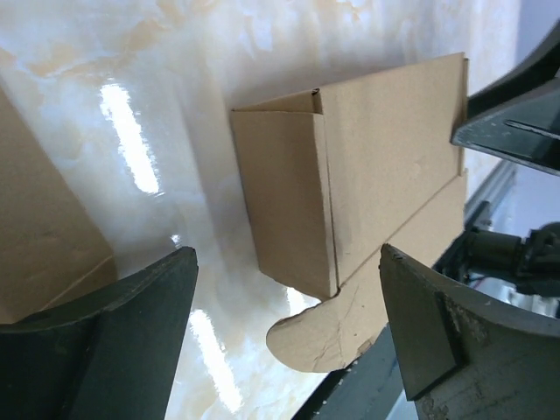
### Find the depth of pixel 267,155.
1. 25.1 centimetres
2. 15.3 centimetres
2. 15.3 centimetres

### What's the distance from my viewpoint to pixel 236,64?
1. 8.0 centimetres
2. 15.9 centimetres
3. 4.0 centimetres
2. 15.9 centimetres

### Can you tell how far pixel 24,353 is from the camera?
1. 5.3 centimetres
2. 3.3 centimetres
1. 5.3 centimetres

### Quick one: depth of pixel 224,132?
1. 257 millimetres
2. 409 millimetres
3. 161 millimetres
3. 161 millimetres

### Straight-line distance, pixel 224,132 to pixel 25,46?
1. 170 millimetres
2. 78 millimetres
2. 78 millimetres

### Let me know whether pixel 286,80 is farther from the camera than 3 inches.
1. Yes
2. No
1. Yes

